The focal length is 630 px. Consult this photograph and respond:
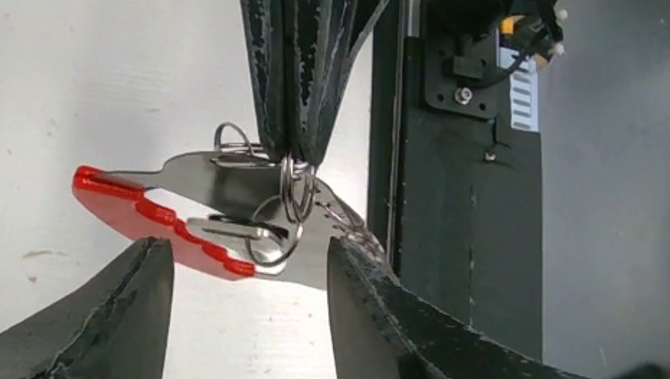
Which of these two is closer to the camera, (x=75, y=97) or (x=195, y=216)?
(x=195, y=216)

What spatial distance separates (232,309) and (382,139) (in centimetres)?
18.0

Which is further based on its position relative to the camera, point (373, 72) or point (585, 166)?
point (585, 166)

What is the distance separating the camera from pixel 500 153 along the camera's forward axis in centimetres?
54.6

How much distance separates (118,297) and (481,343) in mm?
56

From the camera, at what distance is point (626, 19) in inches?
25.16

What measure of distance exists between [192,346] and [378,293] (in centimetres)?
33.8

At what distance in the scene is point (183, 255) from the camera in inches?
6.95

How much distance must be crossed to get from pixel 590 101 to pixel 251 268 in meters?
0.513

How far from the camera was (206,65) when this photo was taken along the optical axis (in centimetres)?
45.8

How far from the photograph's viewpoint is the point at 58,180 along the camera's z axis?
15.79 inches

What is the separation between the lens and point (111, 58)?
43.1cm

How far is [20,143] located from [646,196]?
20.95 inches

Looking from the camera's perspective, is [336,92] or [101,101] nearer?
[336,92]

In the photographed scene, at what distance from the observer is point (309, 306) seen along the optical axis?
454mm

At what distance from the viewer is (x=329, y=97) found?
0.442 feet

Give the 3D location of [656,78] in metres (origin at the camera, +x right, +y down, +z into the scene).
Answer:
(0.305, -0.107, 0.638)

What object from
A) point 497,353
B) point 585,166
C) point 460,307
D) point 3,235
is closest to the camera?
point 497,353

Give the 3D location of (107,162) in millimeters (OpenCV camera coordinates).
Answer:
(-157, -19, 416)

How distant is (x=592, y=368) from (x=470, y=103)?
9.39 inches

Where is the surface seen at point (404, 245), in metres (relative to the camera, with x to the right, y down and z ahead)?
(0.051, 0.043, 0.495)

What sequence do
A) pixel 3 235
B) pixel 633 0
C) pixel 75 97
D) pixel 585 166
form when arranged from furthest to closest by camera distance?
pixel 633 0 > pixel 585 166 > pixel 75 97 > pixel 3 235

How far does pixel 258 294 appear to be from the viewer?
441mm
